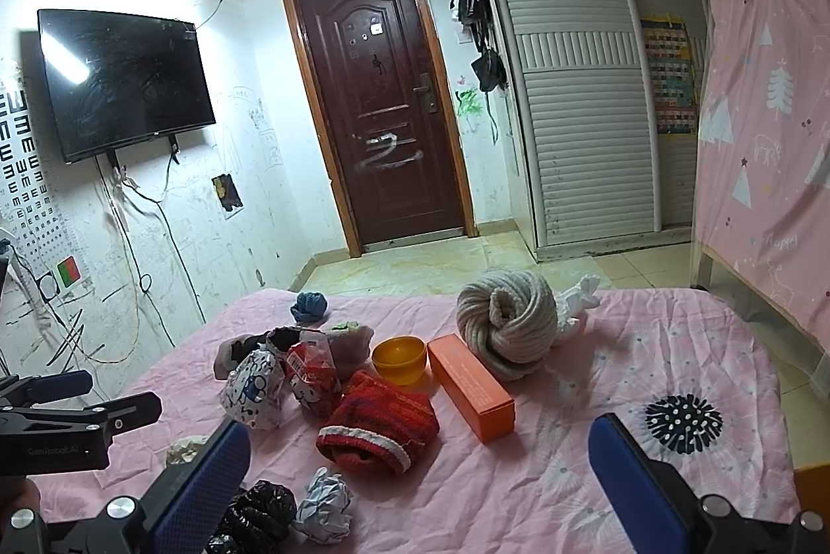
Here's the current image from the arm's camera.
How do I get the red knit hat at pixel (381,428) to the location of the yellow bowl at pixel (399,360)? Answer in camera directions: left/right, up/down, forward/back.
7 millimeters to the right; 29 millimeters up; 89 millimeters forward
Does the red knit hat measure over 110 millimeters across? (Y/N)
N
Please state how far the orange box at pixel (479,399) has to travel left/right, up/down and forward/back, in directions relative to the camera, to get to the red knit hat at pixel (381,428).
58 millimeters to the left; 15 millimeters down; 9 millimeters back
